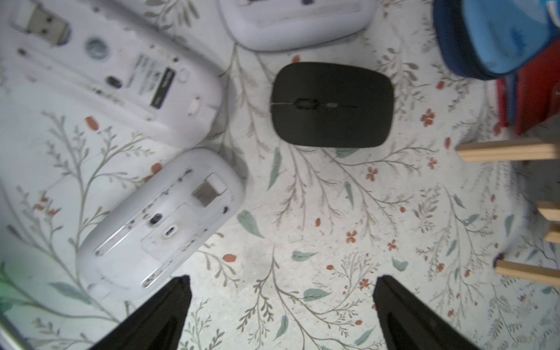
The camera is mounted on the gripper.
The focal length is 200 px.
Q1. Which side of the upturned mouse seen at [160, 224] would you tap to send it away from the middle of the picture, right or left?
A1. right

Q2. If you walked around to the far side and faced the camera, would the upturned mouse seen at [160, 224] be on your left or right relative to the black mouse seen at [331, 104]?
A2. right

